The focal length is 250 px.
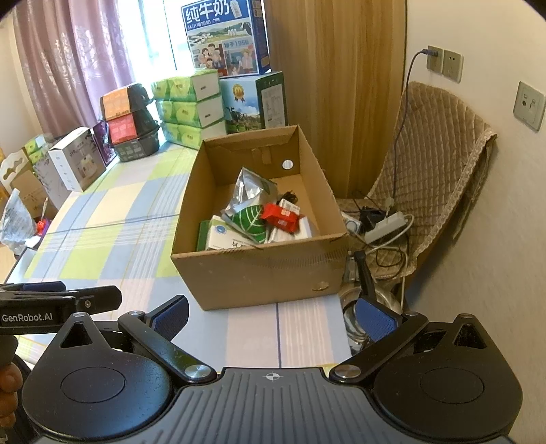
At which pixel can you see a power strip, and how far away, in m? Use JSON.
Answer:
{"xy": [385, 227], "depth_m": 0.770}

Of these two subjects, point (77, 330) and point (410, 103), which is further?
point (410, 103)

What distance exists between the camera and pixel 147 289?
0.41 m

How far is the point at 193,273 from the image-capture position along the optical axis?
30.4cm

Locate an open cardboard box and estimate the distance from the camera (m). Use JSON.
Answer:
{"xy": [259, 273], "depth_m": 0.316}

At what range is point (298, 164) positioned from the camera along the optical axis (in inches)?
22.80

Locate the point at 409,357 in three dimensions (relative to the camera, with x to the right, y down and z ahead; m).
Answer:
(0.037, 0.033, 0.057)

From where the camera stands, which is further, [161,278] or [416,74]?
[416,74]

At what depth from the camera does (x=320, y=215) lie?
43.3 cm

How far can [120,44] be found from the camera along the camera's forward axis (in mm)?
1060

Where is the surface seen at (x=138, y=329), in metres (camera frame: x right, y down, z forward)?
(-0.044, 0.031, 0.072)

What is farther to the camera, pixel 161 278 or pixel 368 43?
pixel 368 43

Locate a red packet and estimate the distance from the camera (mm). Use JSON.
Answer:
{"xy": [281, 217], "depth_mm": 389}

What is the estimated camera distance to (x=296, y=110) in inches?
32.54

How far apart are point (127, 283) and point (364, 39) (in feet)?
3.21

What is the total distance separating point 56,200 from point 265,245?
1487 mm

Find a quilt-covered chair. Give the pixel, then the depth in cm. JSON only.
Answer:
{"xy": [436, 170], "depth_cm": 60.3}

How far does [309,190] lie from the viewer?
523 mm

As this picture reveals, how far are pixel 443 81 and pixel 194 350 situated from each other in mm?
910

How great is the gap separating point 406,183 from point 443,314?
481 mm

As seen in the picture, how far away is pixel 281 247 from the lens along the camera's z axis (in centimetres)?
28.5
